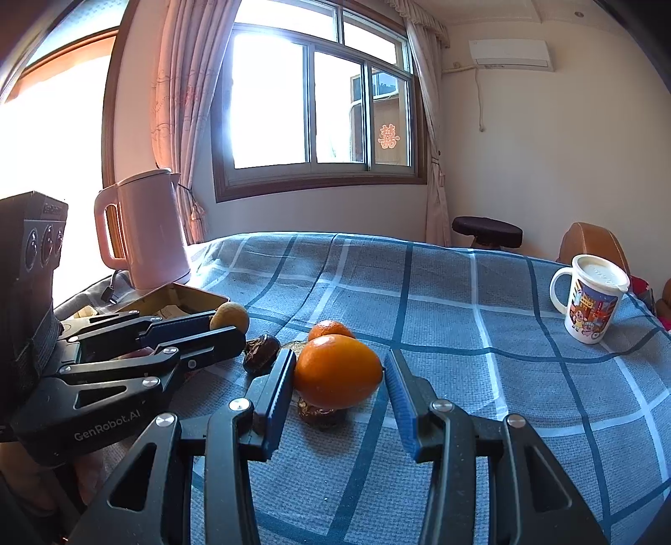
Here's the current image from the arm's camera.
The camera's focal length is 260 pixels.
The pink kettle @ [145, 231] or the point at [347, 83], which one's closer?
Answer: pink kettle @ [145, 231]
The point at [434, 442] or the point at [196, 169], which one's closer?
Answer: point at [434, 442]
The point at [427, 123] or the point at [326, 238], which one's closer?
Answer: point at [326, 238]
The point at [424, 430] or the point at [239, 113], which one's closer?
Answer: point at [424, 430]
Calculate the distance from the pink kettle @ [145, 231] to the point at [326, 238]. I need it in m.
Answer: 0.342
